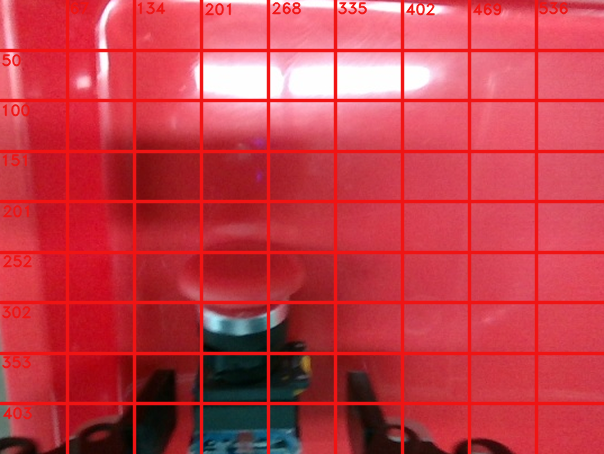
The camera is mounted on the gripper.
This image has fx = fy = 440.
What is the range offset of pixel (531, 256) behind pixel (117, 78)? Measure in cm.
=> 2.7 cm farther.
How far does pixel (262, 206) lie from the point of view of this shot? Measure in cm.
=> Pixel (262, 206) sits about 14.9 cm away.
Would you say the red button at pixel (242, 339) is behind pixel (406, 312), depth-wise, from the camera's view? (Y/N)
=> N
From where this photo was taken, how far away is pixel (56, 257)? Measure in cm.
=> Looks like 12.6 cm.
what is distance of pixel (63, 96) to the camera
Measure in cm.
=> Estimated at 12.3 cm.
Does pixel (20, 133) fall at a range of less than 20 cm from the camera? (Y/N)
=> Y
